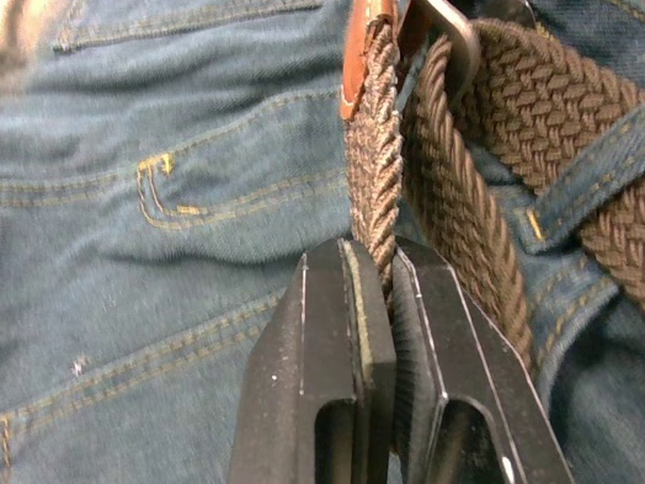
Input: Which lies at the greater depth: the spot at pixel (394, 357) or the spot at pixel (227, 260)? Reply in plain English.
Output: The spot at pixel (227, 260) is more distant.
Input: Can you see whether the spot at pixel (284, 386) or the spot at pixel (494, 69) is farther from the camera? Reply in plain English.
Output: the spot at pixel (494, 69)
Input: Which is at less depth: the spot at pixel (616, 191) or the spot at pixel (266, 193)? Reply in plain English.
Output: Looks like the spot at pixel (616, 191).
